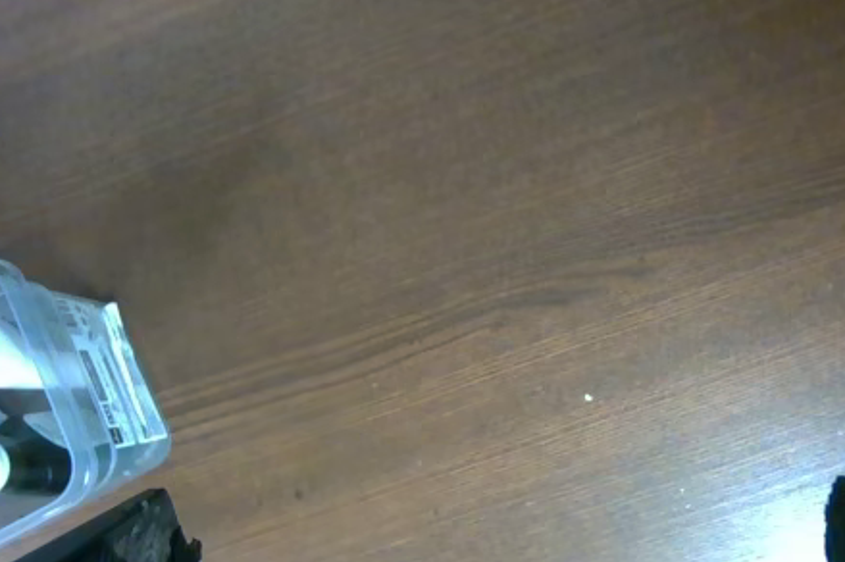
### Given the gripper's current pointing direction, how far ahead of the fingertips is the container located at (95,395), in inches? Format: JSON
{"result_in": 8.2}

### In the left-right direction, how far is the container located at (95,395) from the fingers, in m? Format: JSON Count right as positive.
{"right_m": -0.208}

